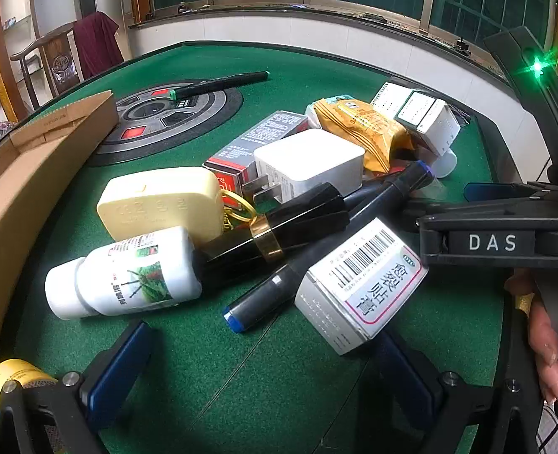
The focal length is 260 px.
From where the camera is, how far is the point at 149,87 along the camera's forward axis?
320 millimetres

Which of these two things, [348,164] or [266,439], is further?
[348,164]

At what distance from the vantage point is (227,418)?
7.9 cm

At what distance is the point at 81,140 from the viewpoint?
6.92 inches

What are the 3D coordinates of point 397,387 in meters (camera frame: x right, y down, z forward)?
(0.046, 0.059, 0.075)

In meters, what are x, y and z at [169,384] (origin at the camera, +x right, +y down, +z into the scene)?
(-0.046, 0.066, 0.086)

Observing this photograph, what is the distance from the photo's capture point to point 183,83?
0.32 m

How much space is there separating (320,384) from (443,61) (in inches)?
44.01

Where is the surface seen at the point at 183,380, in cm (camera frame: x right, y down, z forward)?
(-3.9, 6.4, 8.8)

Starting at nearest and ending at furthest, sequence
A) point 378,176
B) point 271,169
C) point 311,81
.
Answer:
point 271,169 < point 378,176 < point 311,81

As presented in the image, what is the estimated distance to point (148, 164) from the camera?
0.600ft

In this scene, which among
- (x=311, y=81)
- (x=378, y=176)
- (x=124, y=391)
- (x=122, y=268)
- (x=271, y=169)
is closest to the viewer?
(x=124, y=391)

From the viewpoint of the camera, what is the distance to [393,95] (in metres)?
0.17

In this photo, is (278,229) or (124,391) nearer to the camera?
(124,391)

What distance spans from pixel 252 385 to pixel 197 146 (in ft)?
0.59

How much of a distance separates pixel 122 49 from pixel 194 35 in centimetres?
75.4

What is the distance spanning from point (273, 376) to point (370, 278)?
0.06 metres

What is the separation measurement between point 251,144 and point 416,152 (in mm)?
127

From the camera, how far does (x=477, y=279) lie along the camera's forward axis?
0.13 metres

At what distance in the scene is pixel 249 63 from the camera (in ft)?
1.29

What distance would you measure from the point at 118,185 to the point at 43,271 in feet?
0.30

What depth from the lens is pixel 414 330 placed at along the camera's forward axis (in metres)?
0.11

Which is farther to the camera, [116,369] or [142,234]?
[142,234]
